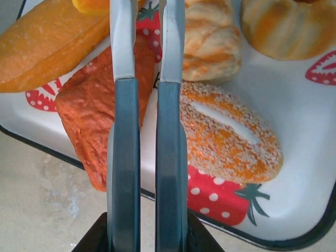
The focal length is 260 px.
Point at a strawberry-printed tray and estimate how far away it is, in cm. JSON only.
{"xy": [312, 159], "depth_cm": 21.0}
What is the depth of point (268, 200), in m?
0.216
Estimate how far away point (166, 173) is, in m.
0.076
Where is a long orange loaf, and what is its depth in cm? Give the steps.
Pixel: (38, 47)
Edges: (20, 19), (66, 73)
Size in pixels = √((66 − 20)² + (73 − 19)²) = 71 px
Real size ≈ 6.4 cm
Distance from the camera = focal length × real size / size in pixels = 260 × 6.4 / 71 = 23.4 cm
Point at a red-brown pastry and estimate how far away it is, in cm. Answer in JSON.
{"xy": [88, 113], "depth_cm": 21.5}
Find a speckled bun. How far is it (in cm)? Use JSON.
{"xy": [229, 136], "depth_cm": 17.9}
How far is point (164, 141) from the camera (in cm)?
7.8
